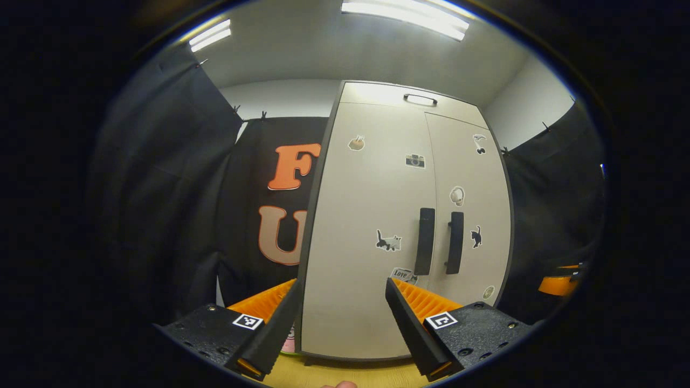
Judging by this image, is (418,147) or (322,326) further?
(418,147)

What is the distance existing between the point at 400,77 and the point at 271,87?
57.38 inches

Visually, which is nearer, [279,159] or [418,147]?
[418,147]

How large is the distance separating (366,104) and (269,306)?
0.533 metres

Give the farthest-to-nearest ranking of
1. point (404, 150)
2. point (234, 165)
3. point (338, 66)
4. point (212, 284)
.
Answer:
point (338, 66), point (234, 165), point (212, 284), point (404, 150)

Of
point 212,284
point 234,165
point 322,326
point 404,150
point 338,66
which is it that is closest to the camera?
point 322,326

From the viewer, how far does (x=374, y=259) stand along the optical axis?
0.988ft

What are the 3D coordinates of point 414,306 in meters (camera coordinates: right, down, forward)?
(0.048, 0.085, 0.087)

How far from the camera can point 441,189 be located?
33.9cm

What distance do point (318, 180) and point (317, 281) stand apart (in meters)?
0.233

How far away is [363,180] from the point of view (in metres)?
0.353

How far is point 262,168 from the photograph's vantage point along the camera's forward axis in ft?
2.793

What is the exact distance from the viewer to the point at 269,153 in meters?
0.875

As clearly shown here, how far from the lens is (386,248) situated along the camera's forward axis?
307 millimetres

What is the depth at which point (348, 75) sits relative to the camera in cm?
149.5

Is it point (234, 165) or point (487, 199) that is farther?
point (234, 165)

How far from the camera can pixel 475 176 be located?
34.4 centimetres

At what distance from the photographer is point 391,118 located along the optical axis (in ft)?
1.335

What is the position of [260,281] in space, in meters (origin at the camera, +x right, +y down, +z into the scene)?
(-0.453, 0.525, 0.762)

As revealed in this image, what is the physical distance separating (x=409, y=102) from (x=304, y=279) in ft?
1.969

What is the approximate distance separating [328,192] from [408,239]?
194 millimetres

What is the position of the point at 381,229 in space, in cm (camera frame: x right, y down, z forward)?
(7.4, 7.2, 31.8)

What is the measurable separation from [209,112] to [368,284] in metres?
0.996
